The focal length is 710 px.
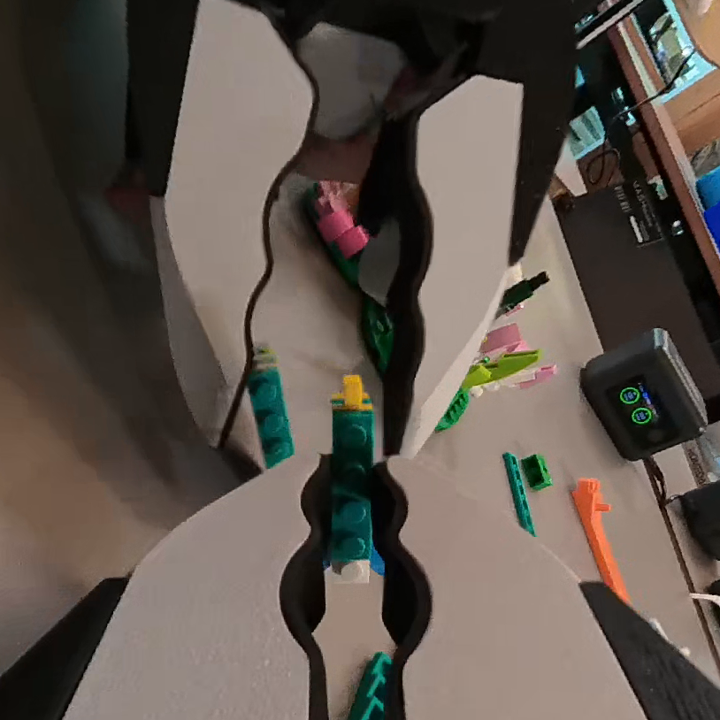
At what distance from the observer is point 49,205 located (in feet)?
0.620

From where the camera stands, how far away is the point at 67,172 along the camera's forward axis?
0.200 meters

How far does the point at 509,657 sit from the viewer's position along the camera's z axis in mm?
78

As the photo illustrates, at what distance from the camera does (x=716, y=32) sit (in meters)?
0.625

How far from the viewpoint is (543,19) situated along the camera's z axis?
0.597ft

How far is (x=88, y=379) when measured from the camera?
0.169 metres

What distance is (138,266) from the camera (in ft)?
0.668

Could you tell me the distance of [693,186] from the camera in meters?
2.166

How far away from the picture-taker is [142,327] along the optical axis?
0.192m
